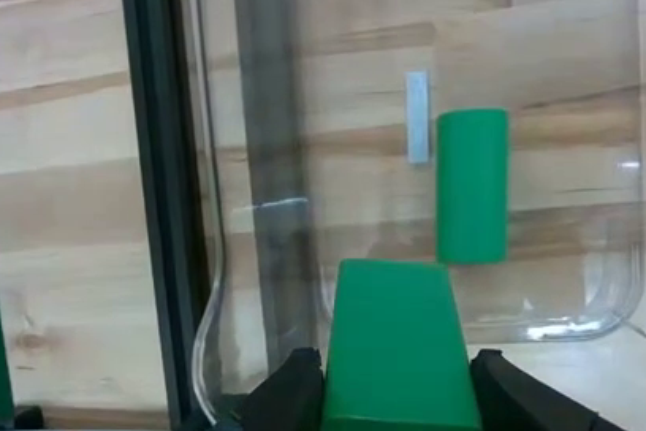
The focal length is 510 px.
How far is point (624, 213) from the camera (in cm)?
22.0
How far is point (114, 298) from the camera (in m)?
0.28
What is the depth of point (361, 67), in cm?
23.6
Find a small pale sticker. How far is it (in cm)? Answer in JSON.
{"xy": [418, 114], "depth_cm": 23.3}
